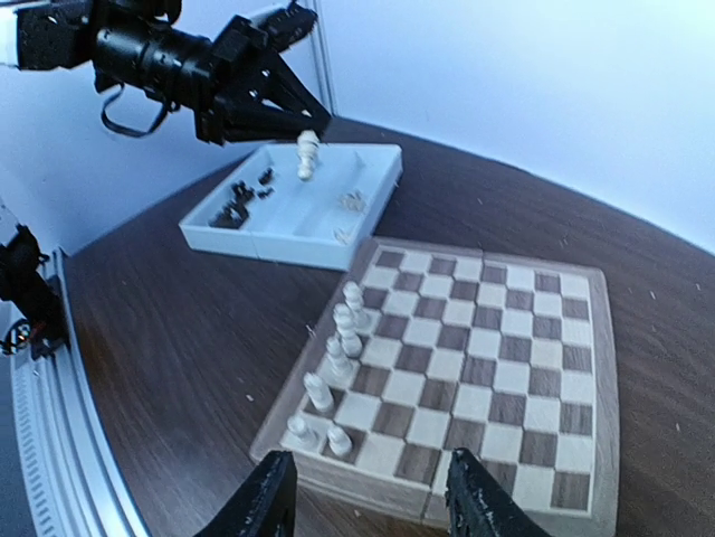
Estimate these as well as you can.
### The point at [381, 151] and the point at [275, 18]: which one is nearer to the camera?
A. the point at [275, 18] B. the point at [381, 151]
A

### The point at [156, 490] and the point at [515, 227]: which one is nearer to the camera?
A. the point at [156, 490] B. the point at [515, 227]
A

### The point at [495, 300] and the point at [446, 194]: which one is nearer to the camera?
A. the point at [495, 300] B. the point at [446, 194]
A

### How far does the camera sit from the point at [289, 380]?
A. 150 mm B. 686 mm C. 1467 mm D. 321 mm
D

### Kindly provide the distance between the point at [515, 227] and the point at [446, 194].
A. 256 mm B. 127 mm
B

